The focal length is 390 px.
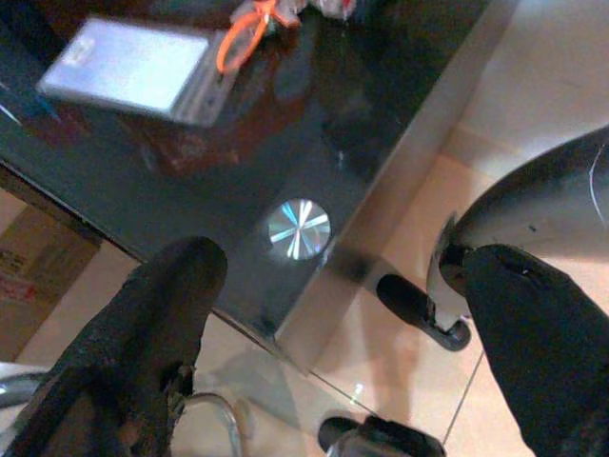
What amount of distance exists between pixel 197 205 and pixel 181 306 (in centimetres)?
12.0

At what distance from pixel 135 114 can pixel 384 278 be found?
20.96 inches

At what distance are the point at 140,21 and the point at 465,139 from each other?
64.0 centimetres

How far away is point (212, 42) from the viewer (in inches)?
8.29

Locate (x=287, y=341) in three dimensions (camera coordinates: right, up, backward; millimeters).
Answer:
(-10, -55, -191)

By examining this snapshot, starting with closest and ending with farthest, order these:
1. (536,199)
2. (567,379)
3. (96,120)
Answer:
(567,379) < (96,120) < (536,199)

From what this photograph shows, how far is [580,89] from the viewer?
52.3cm

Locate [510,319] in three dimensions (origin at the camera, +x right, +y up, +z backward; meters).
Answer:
(0.042, -0.018, -0.079)

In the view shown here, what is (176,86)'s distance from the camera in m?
0.196

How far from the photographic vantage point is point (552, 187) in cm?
26.6

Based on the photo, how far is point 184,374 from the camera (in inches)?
2.95

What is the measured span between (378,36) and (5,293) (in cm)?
67.4

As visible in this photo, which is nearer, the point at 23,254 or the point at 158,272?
the point at 158,272

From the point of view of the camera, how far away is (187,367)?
0.077 meters

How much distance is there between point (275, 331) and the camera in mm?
168

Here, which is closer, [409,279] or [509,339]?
[509,339]

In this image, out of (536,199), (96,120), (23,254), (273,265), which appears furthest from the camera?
(23,254)

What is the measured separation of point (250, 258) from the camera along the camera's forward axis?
0.586 feet

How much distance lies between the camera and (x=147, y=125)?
0.202 meters

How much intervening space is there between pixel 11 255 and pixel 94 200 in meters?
0.527

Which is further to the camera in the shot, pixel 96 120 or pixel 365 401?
pixel 365 401

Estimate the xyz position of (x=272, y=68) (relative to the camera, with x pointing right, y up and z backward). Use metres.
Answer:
(-0.019, 0.091, -0.213)

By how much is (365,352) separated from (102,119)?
21.36 inches
